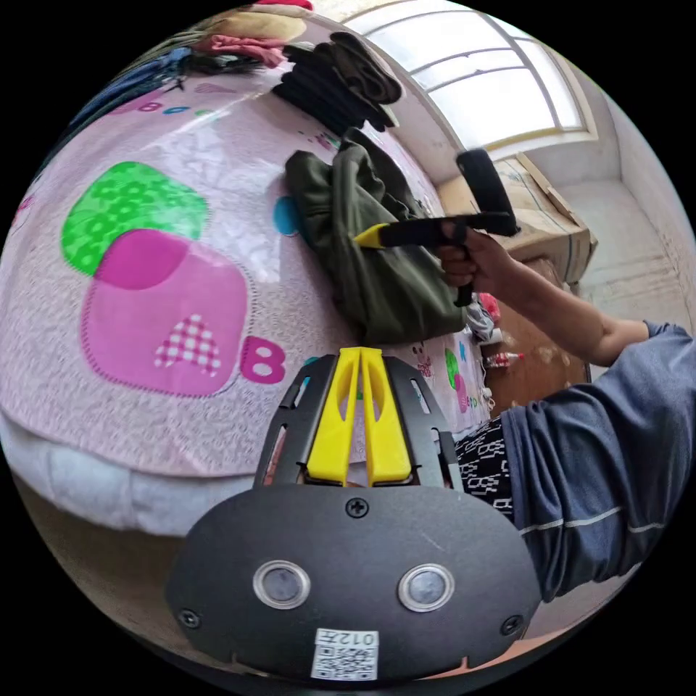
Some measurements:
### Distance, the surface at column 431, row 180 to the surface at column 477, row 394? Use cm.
I'd say 224.6cm.

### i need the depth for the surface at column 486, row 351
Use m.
About 1.168m from the camera.

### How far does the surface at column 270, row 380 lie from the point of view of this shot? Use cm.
17.9cm or so.

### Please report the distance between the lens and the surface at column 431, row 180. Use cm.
Its depth is about 165.6cm.

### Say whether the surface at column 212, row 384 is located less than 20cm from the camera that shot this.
Yes

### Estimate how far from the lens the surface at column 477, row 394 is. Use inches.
The depth is 33.9in.

